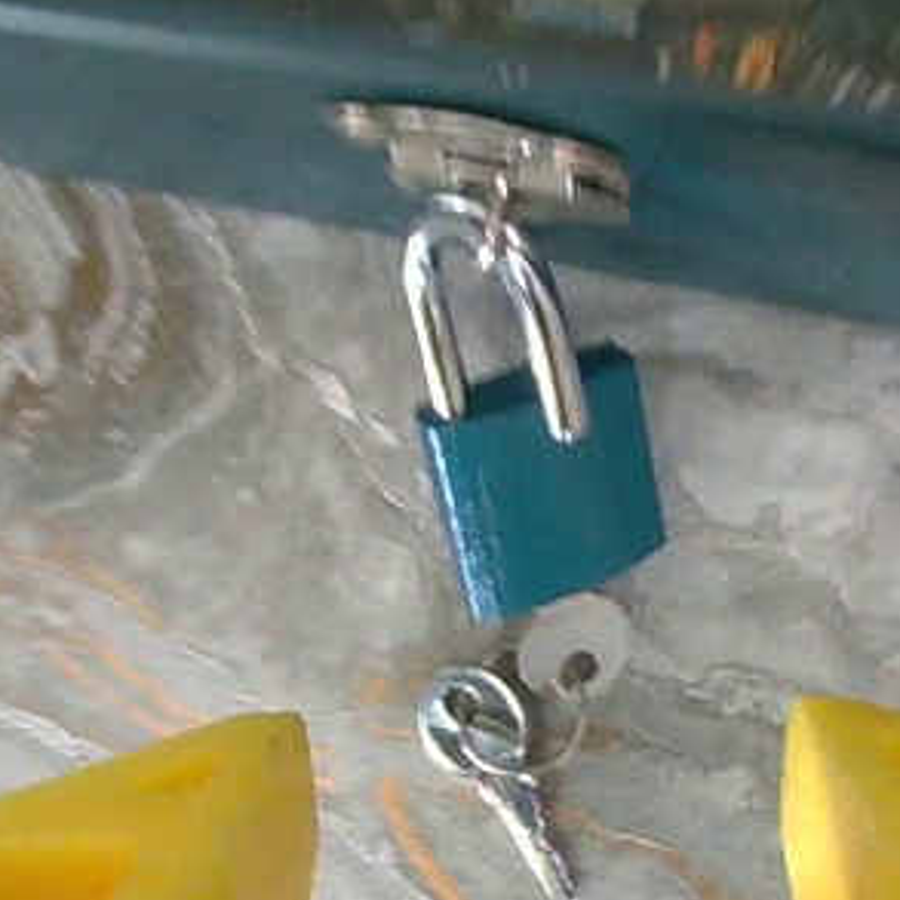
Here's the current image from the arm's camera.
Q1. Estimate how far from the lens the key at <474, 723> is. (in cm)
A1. 14.5cm

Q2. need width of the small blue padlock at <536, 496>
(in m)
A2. 0.024m

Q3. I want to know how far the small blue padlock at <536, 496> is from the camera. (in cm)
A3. 12.7cm

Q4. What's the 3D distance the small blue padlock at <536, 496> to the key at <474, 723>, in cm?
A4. 3.6cm

